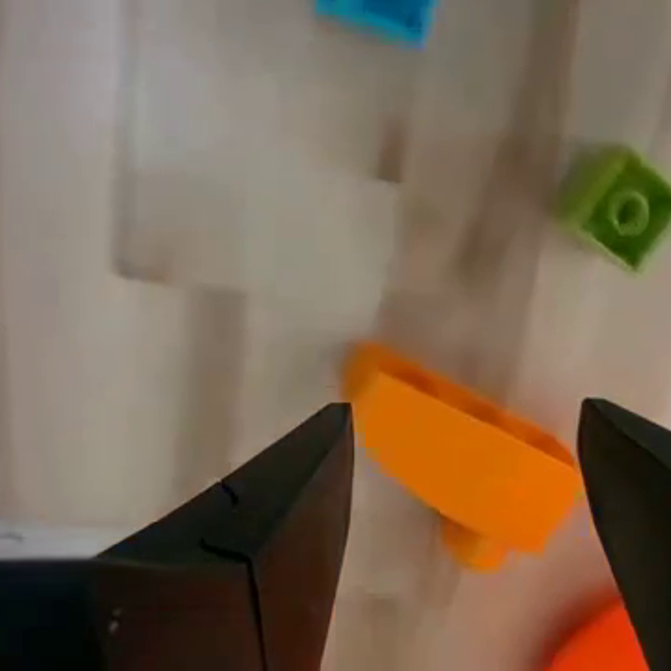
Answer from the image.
the small green brick located at (621, 205) measured width:
4.0cm
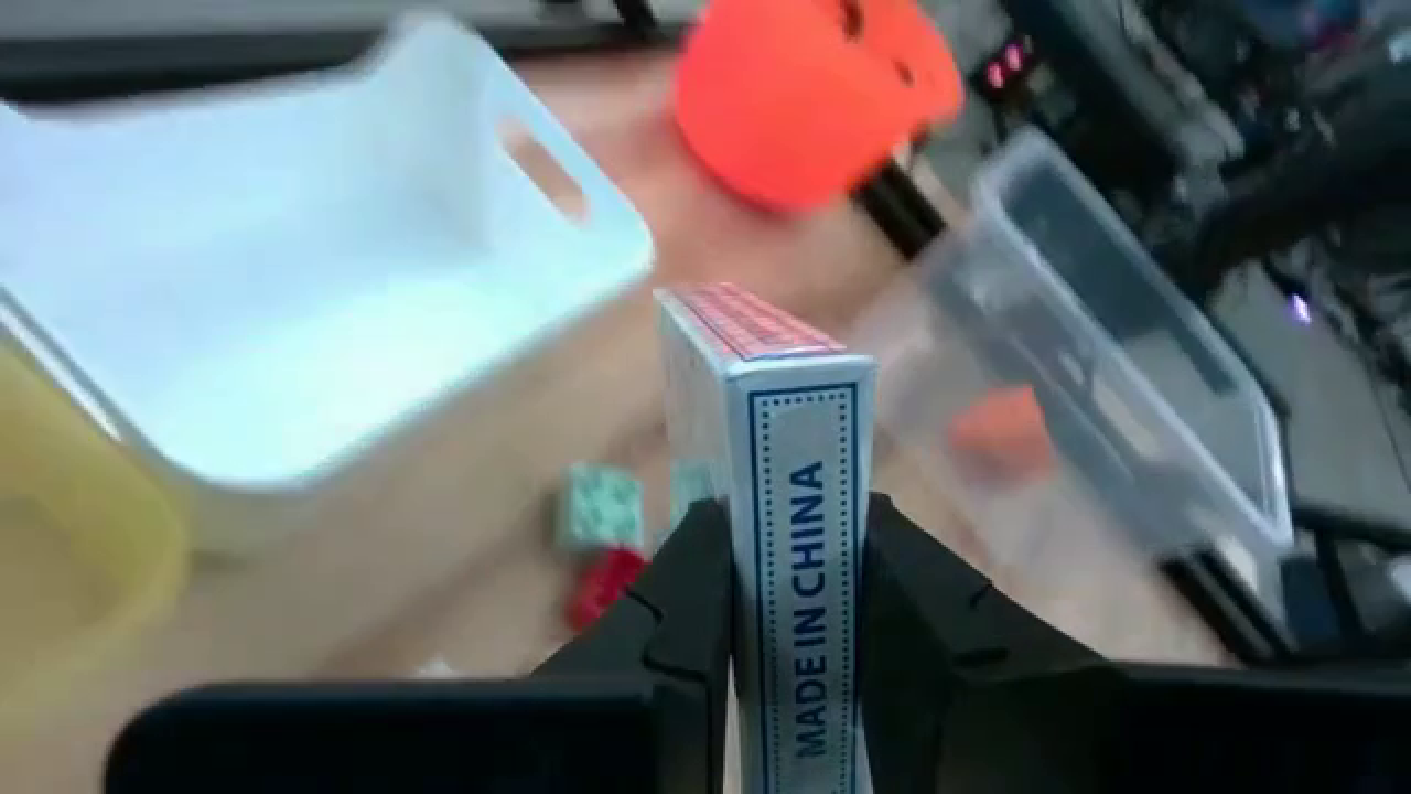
the green die located at (600, 519) measured width:
3.4cm
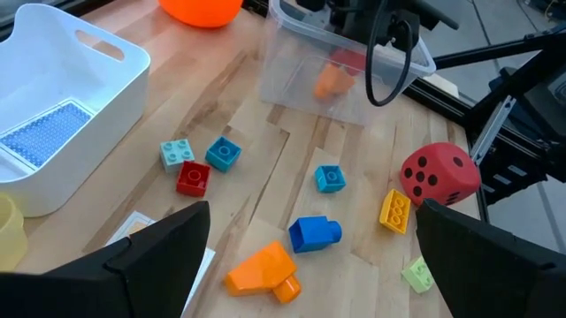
the red plastic two-stud brick located at (191, 181) measured width:
3.2cm
